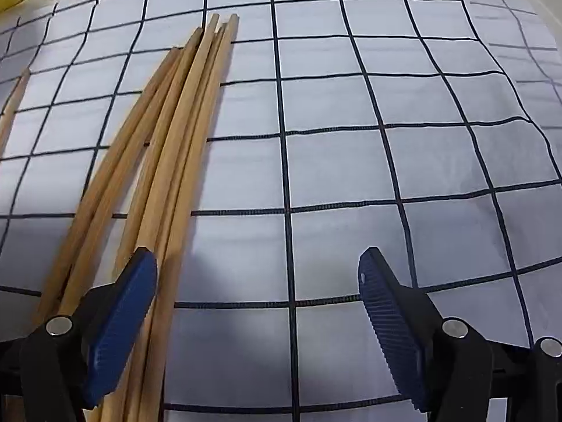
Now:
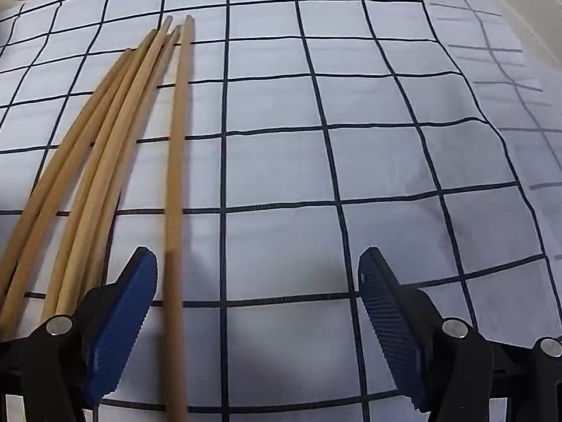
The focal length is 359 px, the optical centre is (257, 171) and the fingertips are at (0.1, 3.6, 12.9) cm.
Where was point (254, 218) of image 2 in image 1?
[318, 218]
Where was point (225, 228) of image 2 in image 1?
[290, 228]
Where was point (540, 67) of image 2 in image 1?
out of view
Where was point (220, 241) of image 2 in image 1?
[286, 242]
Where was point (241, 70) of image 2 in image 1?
[294, 69]
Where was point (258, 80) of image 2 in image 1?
[312, 79]
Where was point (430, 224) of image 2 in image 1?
[484, 221]
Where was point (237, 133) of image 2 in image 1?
[296, 132]
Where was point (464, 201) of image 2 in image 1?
[514, 199]
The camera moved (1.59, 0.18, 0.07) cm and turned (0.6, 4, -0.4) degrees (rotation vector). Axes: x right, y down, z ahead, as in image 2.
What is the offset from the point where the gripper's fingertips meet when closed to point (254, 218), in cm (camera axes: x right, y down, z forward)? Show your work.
Match in image 1: (318, 218)
Lens distortion: small
With the camera's turn undone = (318, 218) rotated by (-0.6, -4, 0.4) degrees = (292, 222)
Shift in x = 292 - 254 = 38 px
Pixels from centre = 292 - 257 = 35 px
Depth = (focal length * move right - pixels from centre * move ahead) / shift = (359 * 1.59 - 35 * 0.07) / 38 = (570.81 - 2.45) / 38 = 568.36 / 38 = 15.0 cm
Right of the camera = (x - centre x) * depth / focal length = (254 - 257) * 15.0 / 359 = -0.1 cm
Down from the camera = (y - centre y) * depth / focal length = (218 - 171) * 15.0 / 359 = 2.0 cm
Offset = (right, down, depth) - fingertips = (-0.1, 2.0, 15.0) - (0.1, 3.6, 12.9) = (-0.2, -1.6, 2.1) cm
Between the fingers? no
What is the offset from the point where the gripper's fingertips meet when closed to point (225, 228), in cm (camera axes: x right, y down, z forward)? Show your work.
Match in image 1: (290, 228)
Lens distortion: small
With the camera's turn undone = (290, 228) rotated by (-0.6, -4, 0.4) degrees = (264, 232)
Shift in x = 264 - 225 = 39 px
Pixels from centre = 264 - 257 = 7 px
Depth = (focal length * move right - pixels from centre * move ahead) / shift = (359 * 1.59 - 7 * 0.07) / 39 = (570.81 - 0.49) / 39 = 570.32 / 39 = 14.6 cm
Right of the camera = (x - centre x) * depth / focal length = (225 - 257) * 14.6 / 359 = -1.3 cm
Down from the camera = (y - centre y) * depth / focal length = (228 - 171) * 14.6 / 359 = 2.3 cm
Offset = (right, down, depth) - fingertips = (-1.3, 2.3, 14.6) - (0.1, 3.6, 12.9) = (-1.4, -1.3, 1.7) cm
Between the fingers? no
